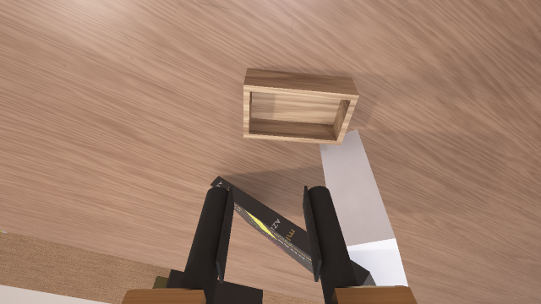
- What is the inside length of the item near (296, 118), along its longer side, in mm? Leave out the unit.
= 60
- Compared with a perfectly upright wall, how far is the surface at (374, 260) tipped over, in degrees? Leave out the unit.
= 90
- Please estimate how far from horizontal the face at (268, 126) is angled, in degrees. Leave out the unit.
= 90
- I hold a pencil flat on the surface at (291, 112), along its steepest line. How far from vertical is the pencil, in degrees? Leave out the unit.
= 90
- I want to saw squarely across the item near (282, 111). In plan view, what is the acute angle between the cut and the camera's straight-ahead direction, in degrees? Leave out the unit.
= 4
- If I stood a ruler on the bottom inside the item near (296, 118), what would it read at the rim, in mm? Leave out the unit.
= 18
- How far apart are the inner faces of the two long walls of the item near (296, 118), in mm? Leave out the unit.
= 32
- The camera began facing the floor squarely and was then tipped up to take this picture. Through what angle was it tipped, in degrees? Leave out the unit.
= 43
